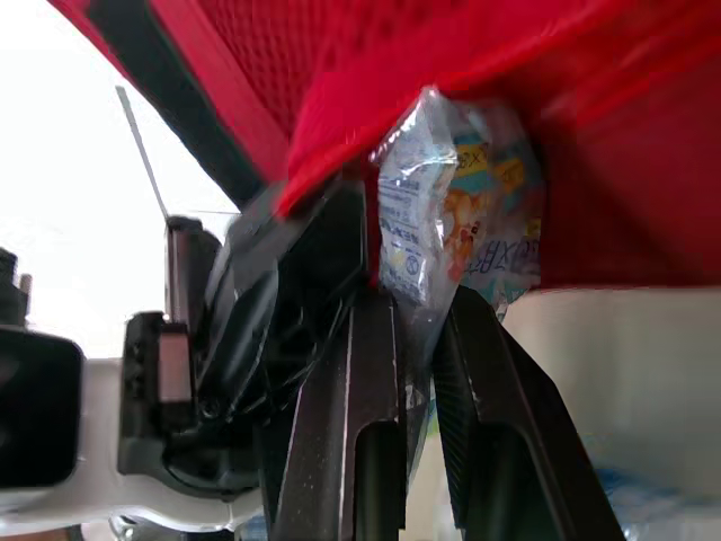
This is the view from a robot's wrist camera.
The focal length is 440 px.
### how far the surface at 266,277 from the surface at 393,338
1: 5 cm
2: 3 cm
2

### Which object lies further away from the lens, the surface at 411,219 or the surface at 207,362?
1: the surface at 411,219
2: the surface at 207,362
2

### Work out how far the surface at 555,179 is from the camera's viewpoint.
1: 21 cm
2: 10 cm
2

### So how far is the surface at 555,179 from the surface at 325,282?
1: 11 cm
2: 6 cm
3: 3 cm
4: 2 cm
2

